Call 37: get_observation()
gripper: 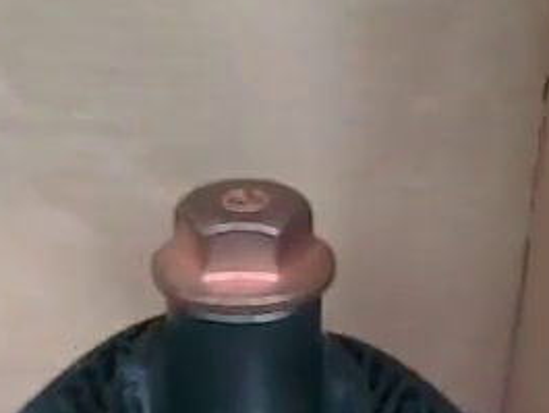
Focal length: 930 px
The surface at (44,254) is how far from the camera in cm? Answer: Around 16.6cm.
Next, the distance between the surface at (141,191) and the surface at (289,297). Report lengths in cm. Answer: Roughly 5.9cm.
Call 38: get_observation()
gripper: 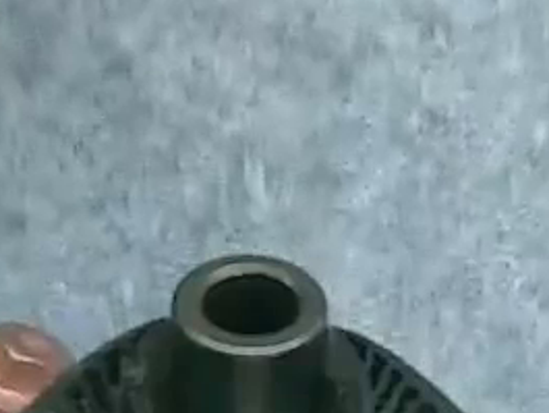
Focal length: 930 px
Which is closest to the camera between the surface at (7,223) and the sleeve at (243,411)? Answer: The sleeve at (243,411), it seems.
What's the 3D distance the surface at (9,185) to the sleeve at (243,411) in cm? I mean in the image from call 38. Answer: roughly 6.9cm
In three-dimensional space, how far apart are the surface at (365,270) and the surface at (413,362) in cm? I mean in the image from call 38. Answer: They're about 1.7cm apart.
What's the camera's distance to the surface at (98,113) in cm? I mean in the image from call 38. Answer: The camera is 15.9cm from the surface at (98,113).
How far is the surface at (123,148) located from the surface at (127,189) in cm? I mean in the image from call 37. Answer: It's about 0.7cm.
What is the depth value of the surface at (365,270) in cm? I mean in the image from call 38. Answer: 15.4cm, roughly.
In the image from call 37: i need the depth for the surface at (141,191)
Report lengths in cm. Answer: That's 16.1cm.
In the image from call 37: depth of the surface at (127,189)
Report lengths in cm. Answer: Approximately 16.2cm.
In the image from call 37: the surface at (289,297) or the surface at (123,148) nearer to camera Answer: The surface at (289,297) is the nearer one.
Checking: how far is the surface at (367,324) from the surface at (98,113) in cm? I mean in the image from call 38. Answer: The distance is about 5.7cm.
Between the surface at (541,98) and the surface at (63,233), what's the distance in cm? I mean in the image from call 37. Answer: They're about 8.4cm apart.
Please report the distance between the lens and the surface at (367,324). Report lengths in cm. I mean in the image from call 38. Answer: It's 15.3cm away.
